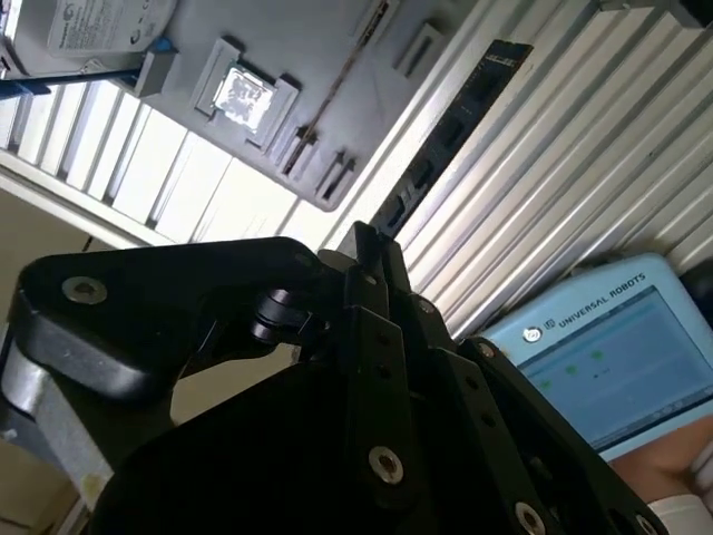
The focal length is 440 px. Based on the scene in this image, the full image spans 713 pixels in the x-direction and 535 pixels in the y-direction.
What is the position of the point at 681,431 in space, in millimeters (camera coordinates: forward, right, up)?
(466, 348, -177)

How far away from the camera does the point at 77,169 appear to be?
365mm

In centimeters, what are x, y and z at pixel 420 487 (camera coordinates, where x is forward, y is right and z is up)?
(6.2, 0.9, -3.1)

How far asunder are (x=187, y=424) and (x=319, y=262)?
0.056 meters

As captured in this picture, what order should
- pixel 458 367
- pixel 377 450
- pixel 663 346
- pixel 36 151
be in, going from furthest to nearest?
1. pixel 663 346
2. pixel 36 151
3. pixel 458 367
4. pixel 377 450

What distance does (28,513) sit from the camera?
1796 mm

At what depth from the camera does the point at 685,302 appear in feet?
1.241

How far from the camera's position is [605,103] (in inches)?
13.09

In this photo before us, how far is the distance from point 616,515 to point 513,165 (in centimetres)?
32.0

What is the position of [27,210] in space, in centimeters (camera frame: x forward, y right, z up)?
(38.6, -29.1, 5.0)

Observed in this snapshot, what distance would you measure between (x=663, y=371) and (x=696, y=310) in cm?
7.0

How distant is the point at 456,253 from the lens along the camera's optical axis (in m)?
0.396

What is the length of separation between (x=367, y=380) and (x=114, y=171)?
0.367 m

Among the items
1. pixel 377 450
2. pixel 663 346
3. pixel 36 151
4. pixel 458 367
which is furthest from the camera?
pixel 663 346

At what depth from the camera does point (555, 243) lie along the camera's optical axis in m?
0.389

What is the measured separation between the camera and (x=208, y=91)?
1.043ft

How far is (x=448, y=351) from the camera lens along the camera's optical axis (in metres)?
0.097

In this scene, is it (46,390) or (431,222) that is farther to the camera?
(431,222)

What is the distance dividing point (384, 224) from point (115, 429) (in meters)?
0.108

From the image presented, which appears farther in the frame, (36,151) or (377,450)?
(36,151)

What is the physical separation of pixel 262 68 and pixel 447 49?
135 millimetres

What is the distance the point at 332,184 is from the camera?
343 millimetres

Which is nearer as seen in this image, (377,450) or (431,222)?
(377,450)
